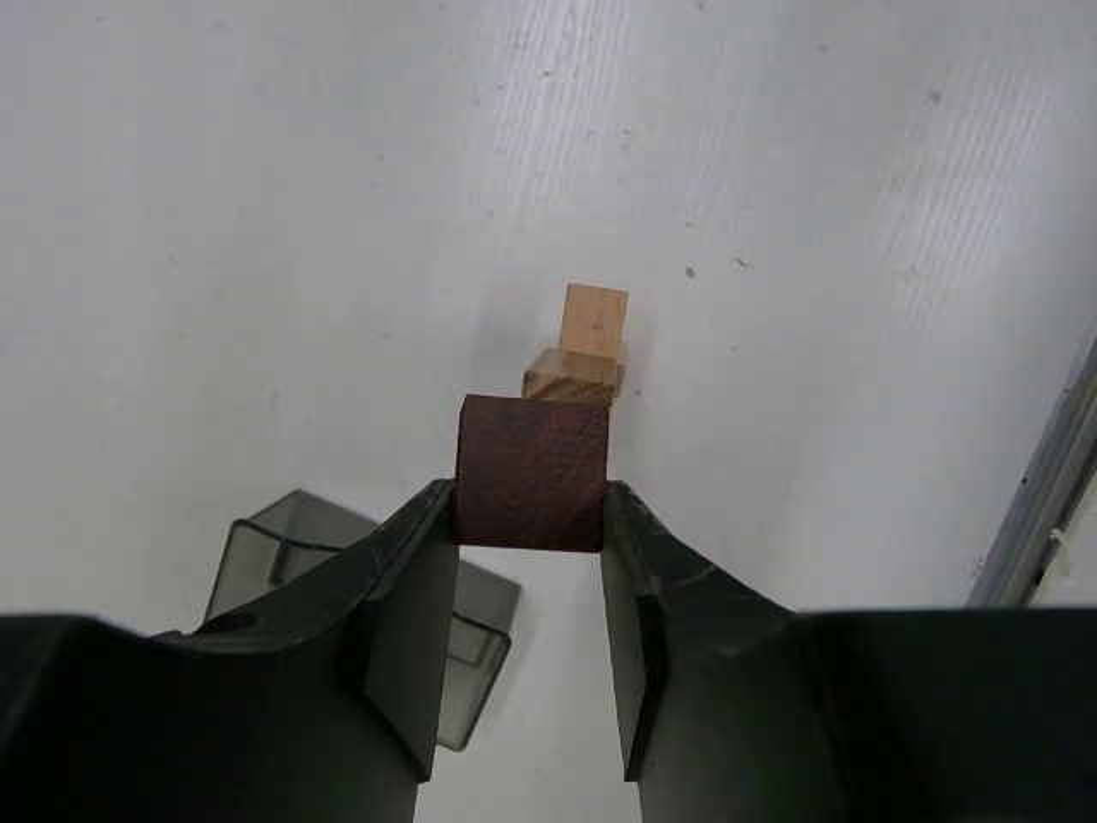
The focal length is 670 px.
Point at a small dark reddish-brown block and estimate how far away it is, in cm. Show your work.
Position in the image: (532, 455)
Edge pixels: (456, 469), (605, 478)
Apparent size = √((605 − 456)² + (478 − 469)²) = 149 px
Actual size ≈ 2.9 cm
Depth = focal length × actual size ÷ apparent size = 670 × 2.9 ÷ 149 = 13.0 cm
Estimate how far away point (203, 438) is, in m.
0.408
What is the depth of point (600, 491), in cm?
13.0
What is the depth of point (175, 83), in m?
0.361
